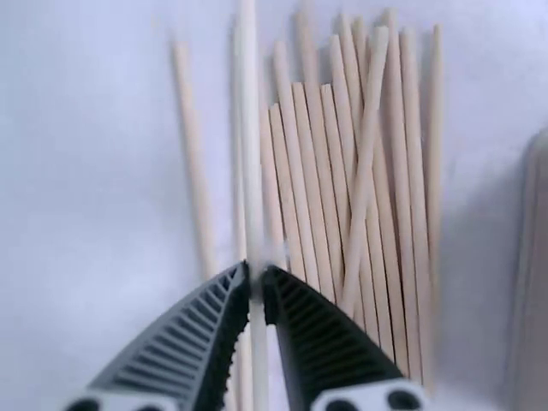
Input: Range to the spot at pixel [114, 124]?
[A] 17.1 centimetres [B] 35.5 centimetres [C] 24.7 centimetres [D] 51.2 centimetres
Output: [A] 17.1 centimetres
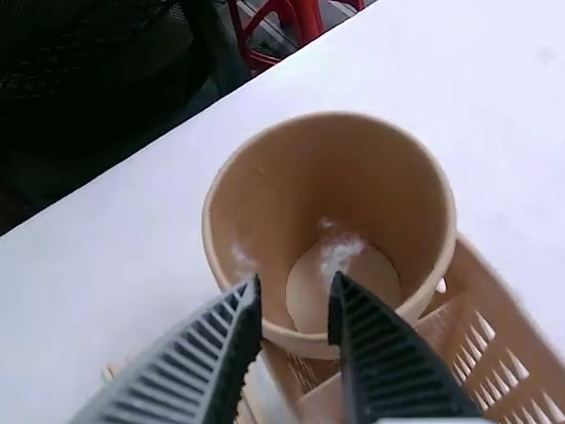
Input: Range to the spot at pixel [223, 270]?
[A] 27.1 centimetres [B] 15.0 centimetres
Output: [B] 15.0 centimetres
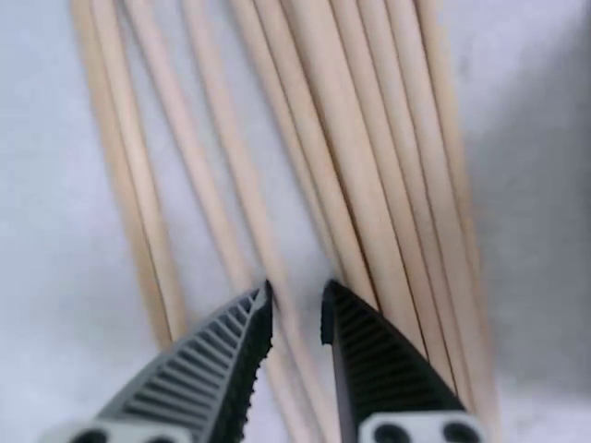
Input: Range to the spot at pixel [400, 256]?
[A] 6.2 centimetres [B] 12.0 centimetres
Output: [B] 12.0 centimetres
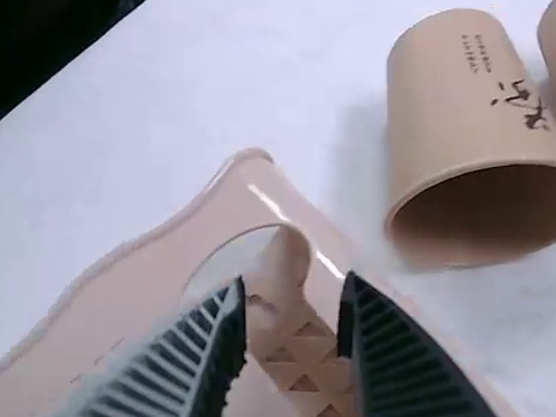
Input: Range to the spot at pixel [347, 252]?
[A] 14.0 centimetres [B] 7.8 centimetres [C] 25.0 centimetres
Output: [C] 25.0 centimetres
